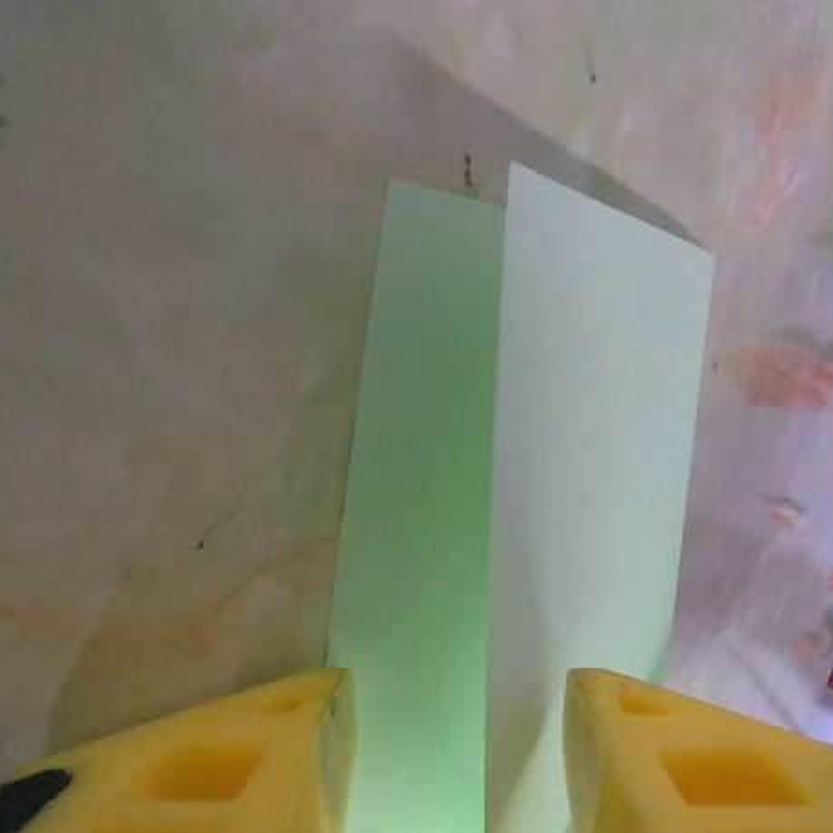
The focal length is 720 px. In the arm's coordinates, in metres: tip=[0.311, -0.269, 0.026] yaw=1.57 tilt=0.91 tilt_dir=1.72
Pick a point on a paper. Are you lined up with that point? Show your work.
Paper: at (407, 625)
Spot straight below the gripper: (400, 626)
Error right in the picture ≈ 0.001 m
Error up in the picture ≈ -0.001 m
Picture right, in the arm's axes = (cos(yaw), sin(yaw)) = (cos(1.57), sin(1.57)) = (0.001, 1.000)
Picture up, in the arm's axes = (-sin(yaw), cos(yaw)) = (-1.000, 0.001)
Move = error right · picture right + error up · picture up = 0.001 · (0.001, 1.000) + (-0.001) · (-1.000, 0.001) = (0.001, 0.001) m
New position = tip + move = (0.311, -0.269) + (0.001, 0.001) = (0.312, -0.268) m
Distance to move = √(0.001² + 0.001²) = 0.001 m
Lined up (within 0.02 m)? 0.001 < 0.02, so yes
